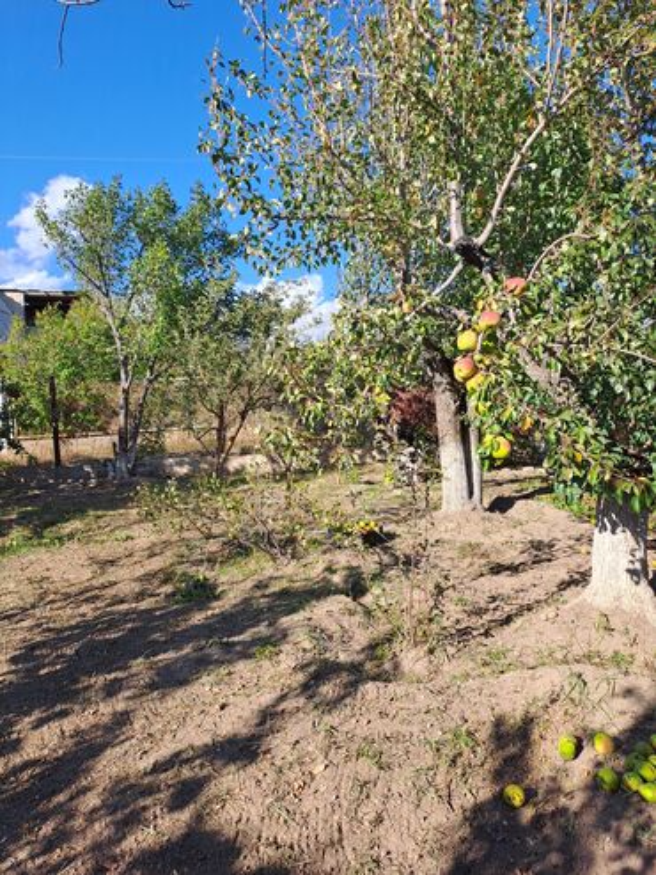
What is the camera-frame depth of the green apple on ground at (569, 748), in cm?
309.8
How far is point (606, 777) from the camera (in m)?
2.885
